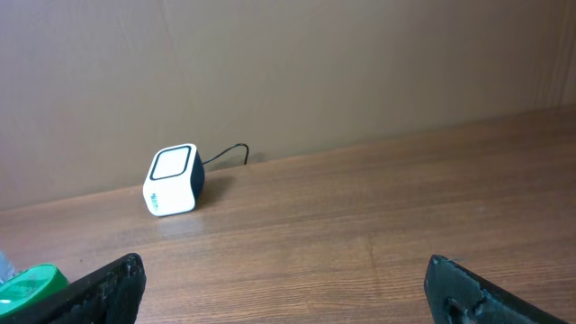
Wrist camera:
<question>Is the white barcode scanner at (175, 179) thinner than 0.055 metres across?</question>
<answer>No.</answer>
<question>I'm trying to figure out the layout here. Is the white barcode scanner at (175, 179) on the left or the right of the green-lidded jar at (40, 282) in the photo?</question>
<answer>right</answer>
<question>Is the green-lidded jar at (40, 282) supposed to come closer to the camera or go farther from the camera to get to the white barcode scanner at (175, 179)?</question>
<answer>farther</answer>
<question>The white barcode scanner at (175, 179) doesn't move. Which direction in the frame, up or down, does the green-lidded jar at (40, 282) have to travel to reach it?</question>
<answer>up</answer>
